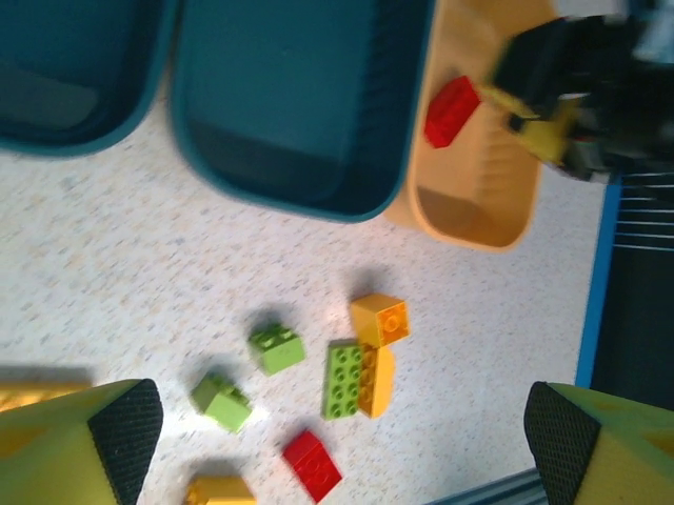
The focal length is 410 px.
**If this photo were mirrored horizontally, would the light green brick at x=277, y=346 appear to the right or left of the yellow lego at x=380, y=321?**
Right

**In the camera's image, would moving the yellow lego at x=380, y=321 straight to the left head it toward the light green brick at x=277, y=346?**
Yes

